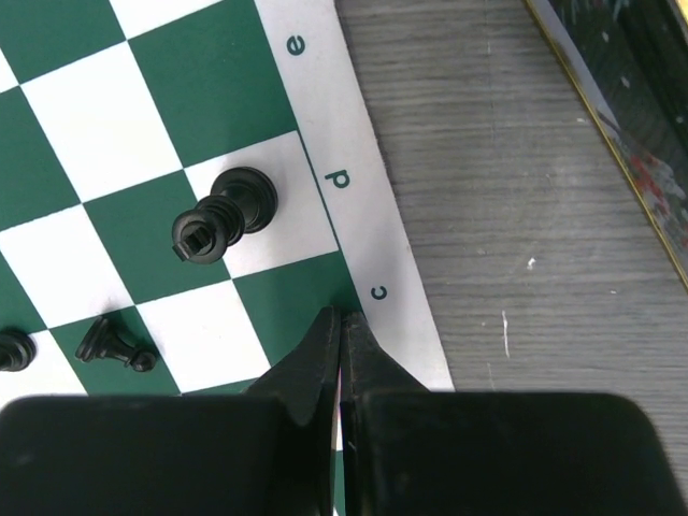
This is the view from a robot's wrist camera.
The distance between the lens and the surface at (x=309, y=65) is 0.12 m.
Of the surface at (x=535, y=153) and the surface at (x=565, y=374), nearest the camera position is the surface at (x=535, y=153).
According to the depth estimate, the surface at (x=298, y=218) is 0.14 m from the camera.
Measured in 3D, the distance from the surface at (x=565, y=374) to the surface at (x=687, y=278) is 0.04 m.
